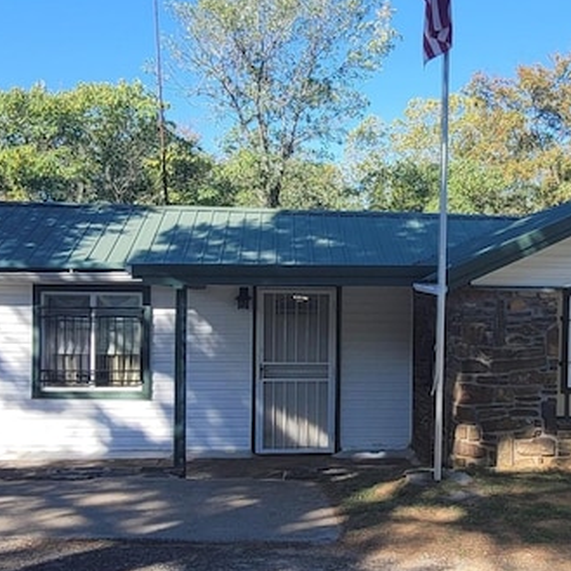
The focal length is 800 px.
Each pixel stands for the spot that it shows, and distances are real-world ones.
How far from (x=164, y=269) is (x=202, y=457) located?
2.65 meters

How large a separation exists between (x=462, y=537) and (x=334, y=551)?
3.66 feet

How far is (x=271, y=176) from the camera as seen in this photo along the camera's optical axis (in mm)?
25893

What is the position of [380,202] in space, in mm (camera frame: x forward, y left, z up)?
(28018, -3375, 2926)

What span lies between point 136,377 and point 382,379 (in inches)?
124

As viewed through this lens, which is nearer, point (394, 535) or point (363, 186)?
point (394, 535)

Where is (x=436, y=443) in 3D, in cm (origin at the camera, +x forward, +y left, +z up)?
(821, -158, -165)

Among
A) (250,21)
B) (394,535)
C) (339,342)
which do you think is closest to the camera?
(394,535)

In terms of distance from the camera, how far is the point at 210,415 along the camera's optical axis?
10.3m

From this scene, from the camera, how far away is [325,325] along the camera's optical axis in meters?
10.4

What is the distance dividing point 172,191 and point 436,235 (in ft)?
56.0

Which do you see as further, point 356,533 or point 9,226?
point 9,226

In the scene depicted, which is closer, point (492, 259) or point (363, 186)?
point (492, 259)

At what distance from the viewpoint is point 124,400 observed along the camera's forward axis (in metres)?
10.3

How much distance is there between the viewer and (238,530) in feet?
22.5

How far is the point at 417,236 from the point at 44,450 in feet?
19.0

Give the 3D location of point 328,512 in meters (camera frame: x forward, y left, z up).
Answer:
(7.40, -0.41, -2.11)

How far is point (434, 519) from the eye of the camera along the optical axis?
23.2 feet

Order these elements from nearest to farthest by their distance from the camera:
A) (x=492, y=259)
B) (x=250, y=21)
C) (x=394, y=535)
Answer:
(x=394, y=535) → (x=492, y=259) → (x=250, y=21)

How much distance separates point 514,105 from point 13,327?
24.7 metres

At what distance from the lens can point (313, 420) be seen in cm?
1040

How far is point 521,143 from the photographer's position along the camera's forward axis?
2997cm

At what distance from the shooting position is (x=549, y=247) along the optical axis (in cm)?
883
